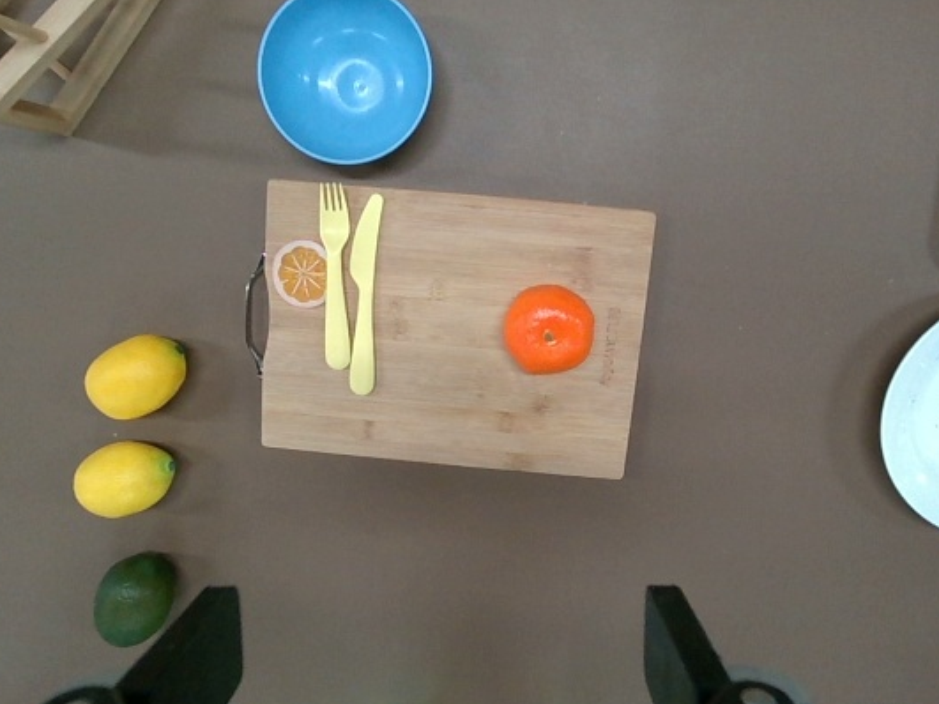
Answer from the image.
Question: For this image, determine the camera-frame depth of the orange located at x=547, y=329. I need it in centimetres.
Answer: Estimated at 53.2 cm.

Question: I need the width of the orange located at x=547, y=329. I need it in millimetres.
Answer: The orange located at x=547, y=329: about 69 mm.

